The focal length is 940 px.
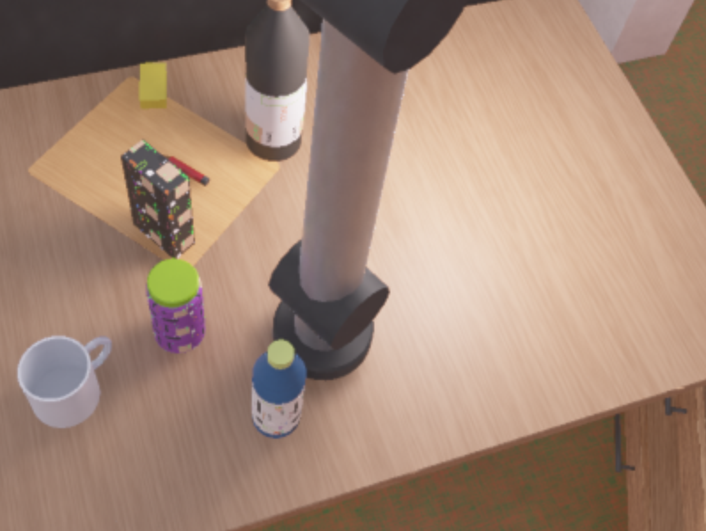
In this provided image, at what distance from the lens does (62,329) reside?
4.223 ft

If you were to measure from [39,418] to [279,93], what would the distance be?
53.3cm

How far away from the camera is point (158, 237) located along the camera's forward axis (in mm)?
1335

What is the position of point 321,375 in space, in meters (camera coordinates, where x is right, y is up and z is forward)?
(-0.042, -0.146, 1.267)

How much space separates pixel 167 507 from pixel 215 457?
0.083 metres

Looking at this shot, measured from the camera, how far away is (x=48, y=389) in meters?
1.239

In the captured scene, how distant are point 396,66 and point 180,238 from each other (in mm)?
648

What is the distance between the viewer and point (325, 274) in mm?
1091

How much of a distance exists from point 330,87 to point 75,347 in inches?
22.04

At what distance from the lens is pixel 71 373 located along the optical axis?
125.3cm

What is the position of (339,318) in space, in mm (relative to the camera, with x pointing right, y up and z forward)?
(-16, -64, 1140)

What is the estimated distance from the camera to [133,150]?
1237 millimetres

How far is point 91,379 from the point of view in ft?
3.878

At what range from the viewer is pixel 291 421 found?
1.206 m

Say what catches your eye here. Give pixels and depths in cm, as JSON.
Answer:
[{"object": "jar", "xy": [176, 306], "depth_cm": 116.8}, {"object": "bottle", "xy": [277, 391], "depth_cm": 111.5}, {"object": "box", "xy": [158, 199], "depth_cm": 123.8}]
